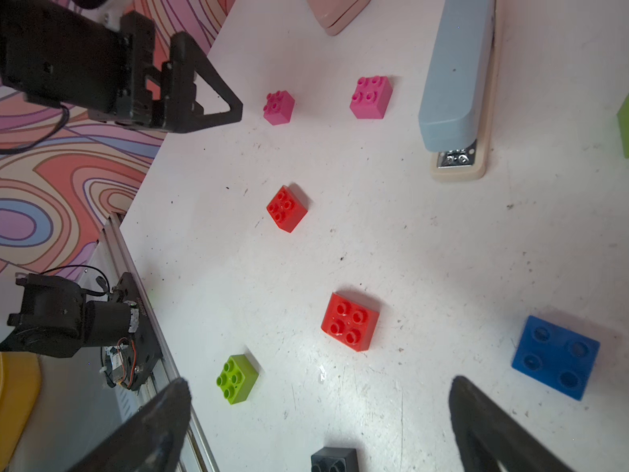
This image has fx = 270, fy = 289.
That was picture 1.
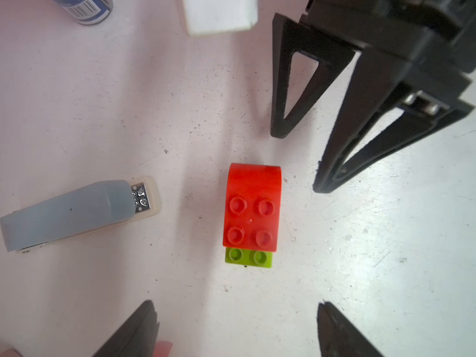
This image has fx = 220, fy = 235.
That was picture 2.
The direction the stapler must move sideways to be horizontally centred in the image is right.
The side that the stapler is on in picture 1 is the right.
